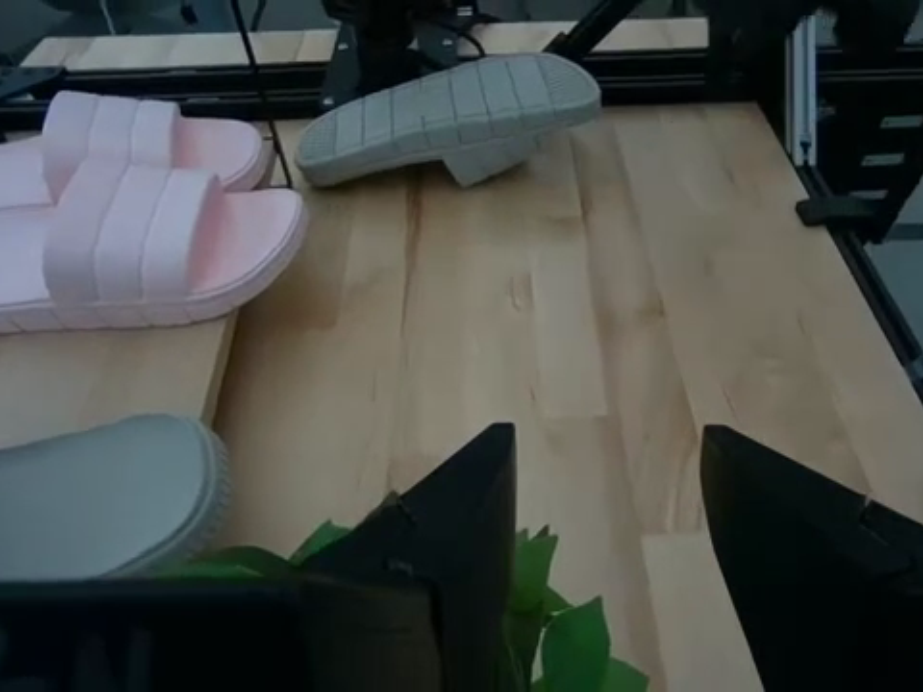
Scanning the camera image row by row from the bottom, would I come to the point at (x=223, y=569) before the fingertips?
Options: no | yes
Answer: yes
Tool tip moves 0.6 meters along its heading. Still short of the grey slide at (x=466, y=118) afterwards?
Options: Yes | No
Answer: No
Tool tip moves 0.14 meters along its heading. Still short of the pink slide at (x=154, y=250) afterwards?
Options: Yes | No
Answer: Yes
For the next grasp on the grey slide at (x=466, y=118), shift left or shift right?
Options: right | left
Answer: left
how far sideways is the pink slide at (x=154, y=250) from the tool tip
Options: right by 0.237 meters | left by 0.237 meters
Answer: left by 0.237 meters
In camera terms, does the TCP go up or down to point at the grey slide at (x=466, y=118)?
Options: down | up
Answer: up
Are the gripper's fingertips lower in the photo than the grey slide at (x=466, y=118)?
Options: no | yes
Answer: yes
